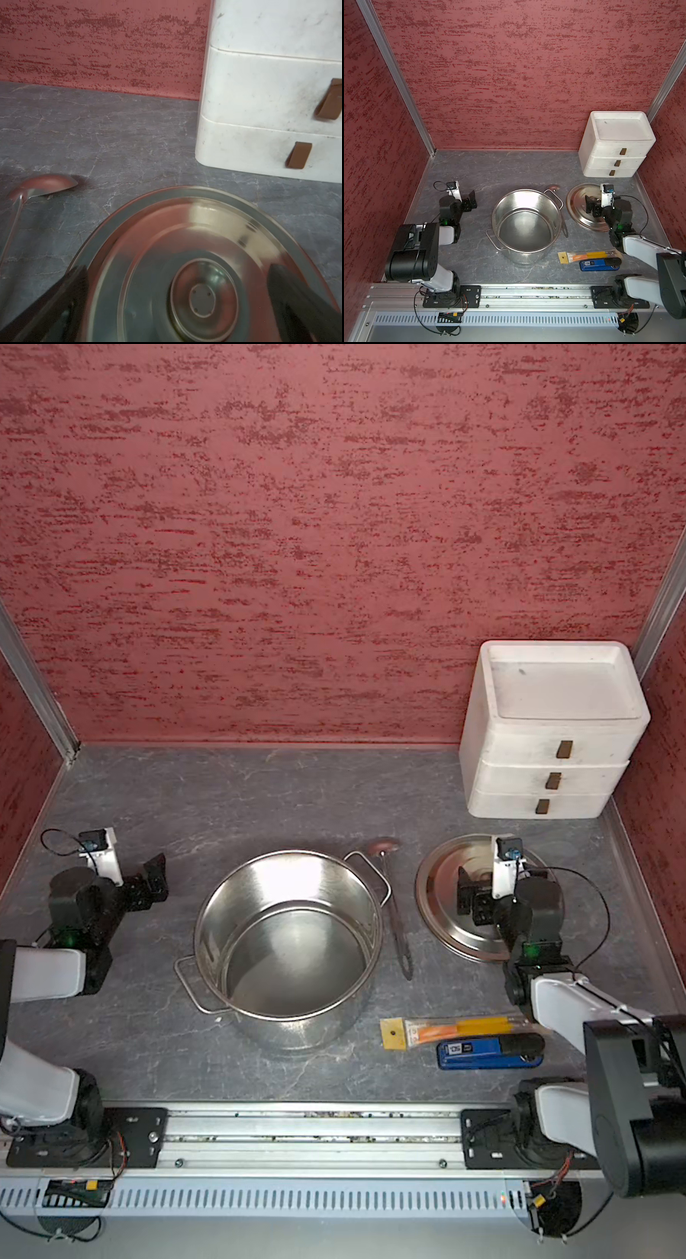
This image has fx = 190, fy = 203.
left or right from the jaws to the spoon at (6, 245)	left
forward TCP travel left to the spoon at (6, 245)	8.8 cm
